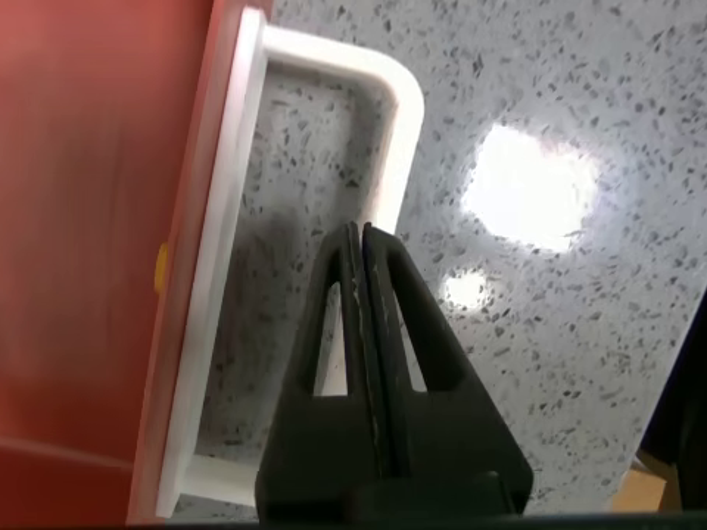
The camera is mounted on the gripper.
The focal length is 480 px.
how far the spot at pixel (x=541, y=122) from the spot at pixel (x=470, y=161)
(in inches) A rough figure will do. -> 1 in
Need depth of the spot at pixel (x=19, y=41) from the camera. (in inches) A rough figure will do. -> 6 in
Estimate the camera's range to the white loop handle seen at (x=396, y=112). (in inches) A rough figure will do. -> 5 in
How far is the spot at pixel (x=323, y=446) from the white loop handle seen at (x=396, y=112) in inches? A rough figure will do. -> 4 in
